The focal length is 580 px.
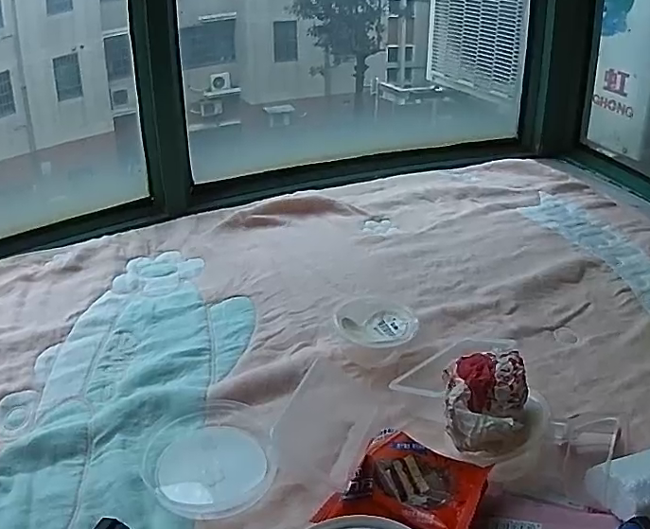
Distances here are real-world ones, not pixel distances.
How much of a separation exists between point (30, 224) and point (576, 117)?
871mm

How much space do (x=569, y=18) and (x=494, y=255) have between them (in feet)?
1.65

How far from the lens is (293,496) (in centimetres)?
34.0

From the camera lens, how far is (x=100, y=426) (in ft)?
1.30

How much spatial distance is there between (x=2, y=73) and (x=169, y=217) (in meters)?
0.29

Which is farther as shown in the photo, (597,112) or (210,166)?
(597,112)

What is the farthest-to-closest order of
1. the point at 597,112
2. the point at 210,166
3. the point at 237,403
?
1. the point at 597,112
2. the point at 210,166
3. the point at 237,403

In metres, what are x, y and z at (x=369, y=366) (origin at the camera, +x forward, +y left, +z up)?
(0.451, -0.035, -0.080)

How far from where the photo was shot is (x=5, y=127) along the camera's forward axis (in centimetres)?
64.0

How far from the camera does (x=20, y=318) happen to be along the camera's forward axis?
21.39 inches

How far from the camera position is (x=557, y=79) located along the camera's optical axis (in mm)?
882

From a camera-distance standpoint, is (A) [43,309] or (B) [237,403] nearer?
(B) [237,403]

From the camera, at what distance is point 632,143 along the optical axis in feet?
3.50

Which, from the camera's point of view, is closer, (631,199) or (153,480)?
(153,480)

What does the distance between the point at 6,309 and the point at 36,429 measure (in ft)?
0.69

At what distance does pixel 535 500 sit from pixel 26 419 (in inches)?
15.06

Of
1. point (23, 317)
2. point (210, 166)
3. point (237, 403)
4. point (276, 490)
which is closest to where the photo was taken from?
point (276, 490)

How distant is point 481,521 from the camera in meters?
0.30

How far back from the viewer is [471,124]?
3.033ft

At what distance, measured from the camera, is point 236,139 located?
775 mm

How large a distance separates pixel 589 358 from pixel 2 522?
47.0cm

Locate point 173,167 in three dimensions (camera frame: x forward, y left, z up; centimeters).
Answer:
(72.5, 19.3, 12.8)

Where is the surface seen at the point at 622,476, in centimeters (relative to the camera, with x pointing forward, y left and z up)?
(28.1, -16.7, -11.5)
